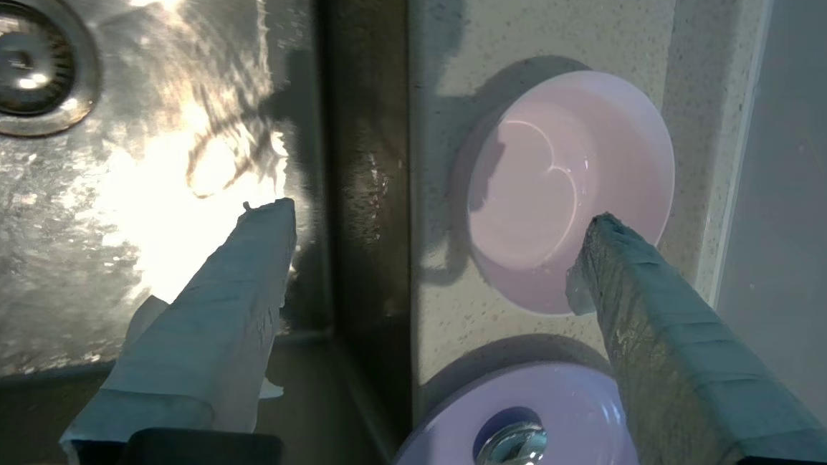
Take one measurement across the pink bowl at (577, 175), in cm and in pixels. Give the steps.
Actual span ≈ 12.3 cm
Edge pixels: (474, 259), (657, 111)
Span in the image = √((657 − 474)² + (259 − 111)²) = 235 px
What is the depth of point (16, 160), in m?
0.376
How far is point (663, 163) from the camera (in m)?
0.250
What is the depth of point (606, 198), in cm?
27.4
